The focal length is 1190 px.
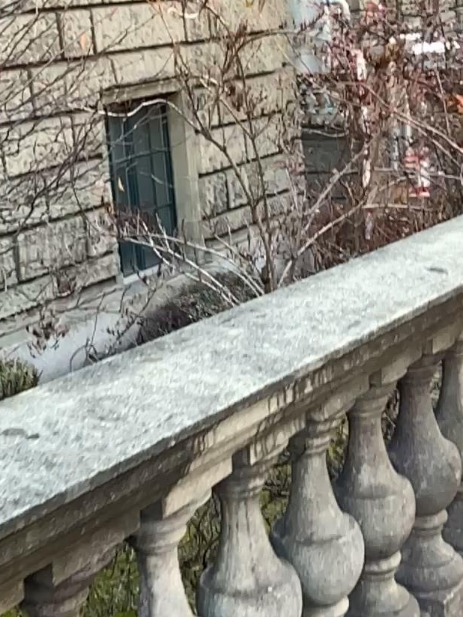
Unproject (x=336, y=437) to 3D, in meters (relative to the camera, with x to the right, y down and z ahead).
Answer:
(0.21, 0.26, 2.45)

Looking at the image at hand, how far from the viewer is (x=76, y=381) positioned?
77.3 inches

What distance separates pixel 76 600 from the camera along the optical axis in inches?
74.4

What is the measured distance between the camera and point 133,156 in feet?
14.9

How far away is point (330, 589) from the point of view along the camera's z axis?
2.51 metres

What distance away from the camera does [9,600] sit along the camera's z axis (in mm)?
1632

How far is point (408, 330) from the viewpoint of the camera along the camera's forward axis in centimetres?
249

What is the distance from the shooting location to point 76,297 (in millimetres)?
2668

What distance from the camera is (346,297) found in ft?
7.90

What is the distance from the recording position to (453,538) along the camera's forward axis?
295 centimetres
